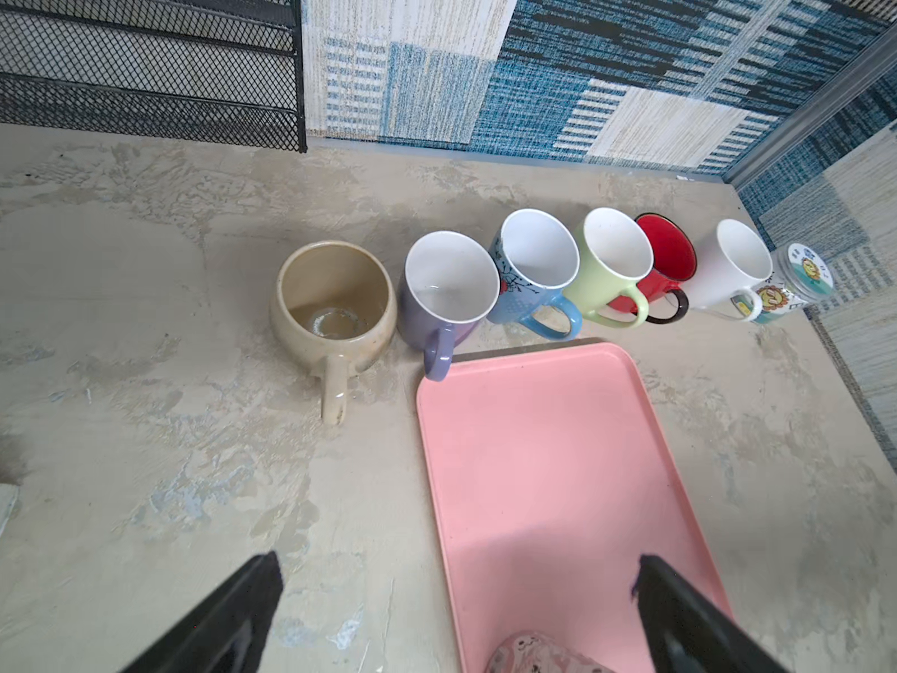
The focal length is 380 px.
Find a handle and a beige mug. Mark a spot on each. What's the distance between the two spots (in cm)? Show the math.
Handle: at (439, 342), depth ≈ 31.5 cm
Beige mug: at (334, 300), depth ≈ 36.1 cm
Gap across the image ≈ 10.8 cm
Depth gap = 36.1 − 31.5 = 4.6 cm
Distance = √(gap across the image² + depth gap²) = √(10.8² + 4.6²) = 11.7 cm
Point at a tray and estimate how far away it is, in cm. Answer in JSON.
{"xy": [555, 482], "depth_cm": 36.9}
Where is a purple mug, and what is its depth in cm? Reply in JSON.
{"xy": [462, 284], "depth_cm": 37.9}
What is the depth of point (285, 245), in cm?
38.9
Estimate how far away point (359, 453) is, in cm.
33.0
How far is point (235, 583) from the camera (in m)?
0.08
